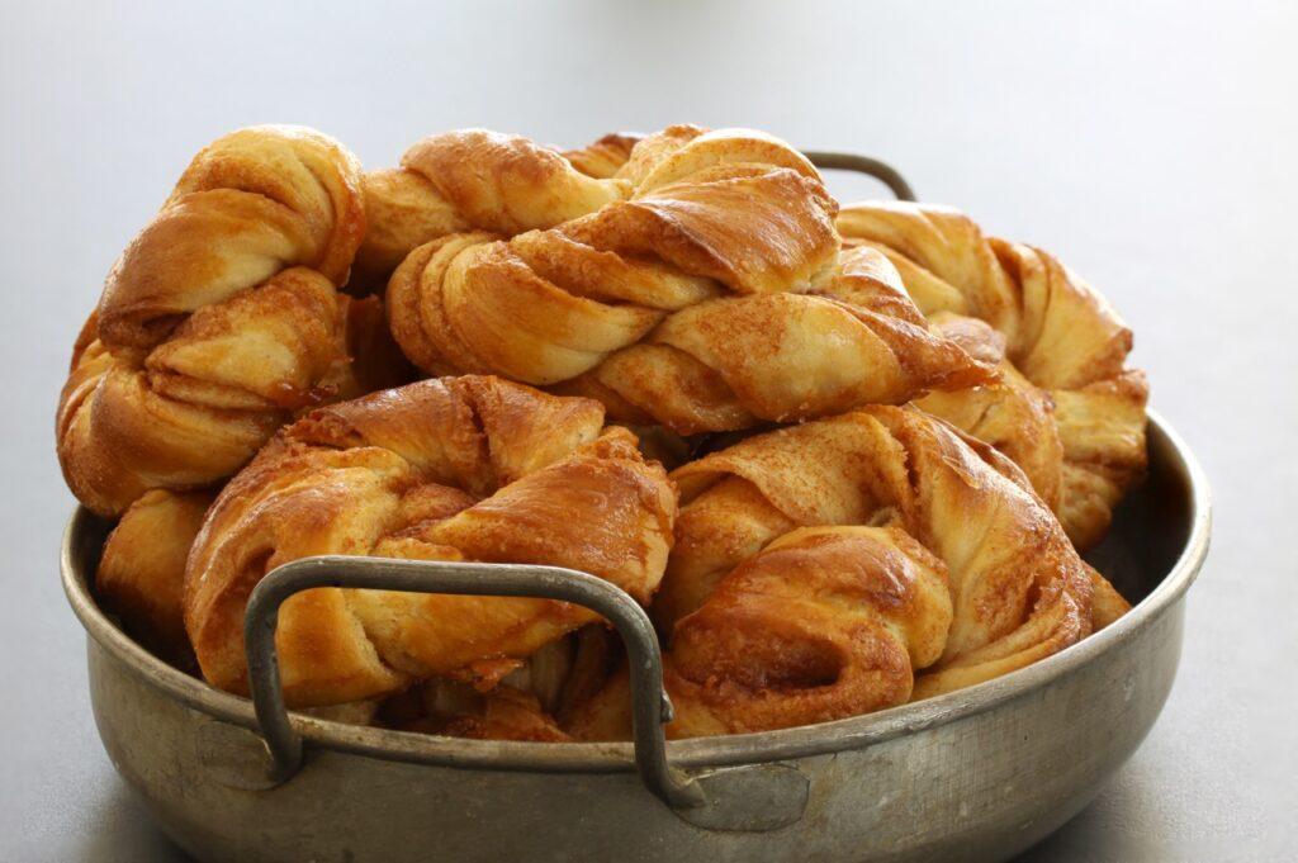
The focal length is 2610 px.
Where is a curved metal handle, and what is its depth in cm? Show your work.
Location: (463, 583)
Opposite edges: (249, 610), (661, 672)
Apparent span = √((661 − 249)² + (672 − 610)²) = 417 px
True span ≈ 9.0 cm
Distance from the camera = focal length × true span / apparent span = 2610 × 9.0 / 417 = 56.3 cm
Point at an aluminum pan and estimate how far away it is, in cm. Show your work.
Location: (685, 754)
Opposite edges: (93, 638), (1190, 583)
Apparent span = √((1190 − 93)² + (638 − 583)²) = 1098 px
True span ≈ 25.2 cm
Distance from the camera = focal length × true span / apparent span = 2610 × 25.2 / 1098 = 59.9 cm
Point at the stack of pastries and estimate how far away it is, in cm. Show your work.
Location: (595, 430)
Opposite edges: (65, 390), (1140, 469)
Apparent span = √((1140 − 65)² + (469 − 390)²) = 1078 px
True span ≈ 27.1 cm
Distance from the camera = focal length × true span / apparent span = 2610 × 27.1 / 1078 = 65.6 cm
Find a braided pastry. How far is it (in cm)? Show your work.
Location: (680, 298)
Opposite edges: (393, 276), (990, 370)
Apparent span = √((990 − 393)² + (370 − 276)²) = 604 px
True span ≈ 15.3 cm
Distance from the camera = focal length × true span / apparent span = 2610 × 15.3 / 604 = 66.1 cm
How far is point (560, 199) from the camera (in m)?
0.687
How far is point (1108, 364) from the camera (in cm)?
76.7
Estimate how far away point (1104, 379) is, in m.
0.767
